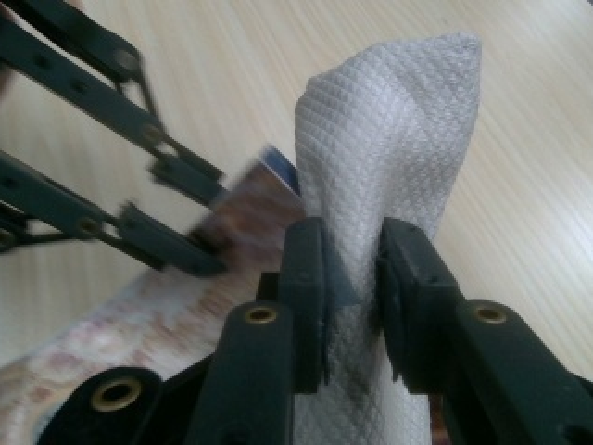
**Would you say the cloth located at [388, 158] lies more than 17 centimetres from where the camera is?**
Nope

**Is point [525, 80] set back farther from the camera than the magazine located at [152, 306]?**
Yep

